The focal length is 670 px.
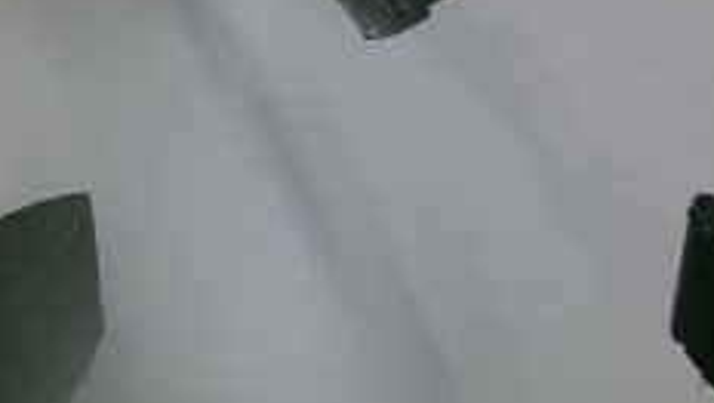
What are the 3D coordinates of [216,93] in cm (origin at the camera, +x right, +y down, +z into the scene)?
(-5.0, -3.9, 23.6)

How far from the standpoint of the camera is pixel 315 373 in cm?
19.1

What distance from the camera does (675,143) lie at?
0.221 m

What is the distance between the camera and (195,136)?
228mm

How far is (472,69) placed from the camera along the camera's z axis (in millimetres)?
238

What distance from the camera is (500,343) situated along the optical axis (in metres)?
0.194

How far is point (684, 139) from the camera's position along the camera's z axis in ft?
0.727

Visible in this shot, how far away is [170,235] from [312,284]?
0.160 ft

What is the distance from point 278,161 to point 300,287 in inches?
1.77

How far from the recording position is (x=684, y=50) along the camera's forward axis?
9.37 inches

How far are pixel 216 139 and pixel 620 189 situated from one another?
13.3 cm

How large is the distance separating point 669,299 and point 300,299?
0.108 meters

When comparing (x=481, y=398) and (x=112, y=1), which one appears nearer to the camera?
(x=481, y=398)

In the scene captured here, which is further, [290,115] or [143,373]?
[290,115]

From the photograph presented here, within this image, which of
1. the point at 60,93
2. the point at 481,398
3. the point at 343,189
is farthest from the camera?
the point at 60,93

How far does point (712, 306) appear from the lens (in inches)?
3.56

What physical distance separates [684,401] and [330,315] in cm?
9.9

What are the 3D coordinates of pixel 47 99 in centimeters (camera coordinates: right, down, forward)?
(-11.3, -3.7, 23.7)

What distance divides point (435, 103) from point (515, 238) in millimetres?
55

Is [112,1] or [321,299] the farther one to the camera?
[112,1]

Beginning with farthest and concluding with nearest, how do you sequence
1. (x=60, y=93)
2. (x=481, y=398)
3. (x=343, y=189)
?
(x=60, y=93)
(x=343, y=189)
(x=481, y=398)

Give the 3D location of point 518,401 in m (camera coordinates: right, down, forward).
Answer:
(0.044, 0.055, 0.187)

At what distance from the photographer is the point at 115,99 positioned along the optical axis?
0.774ft
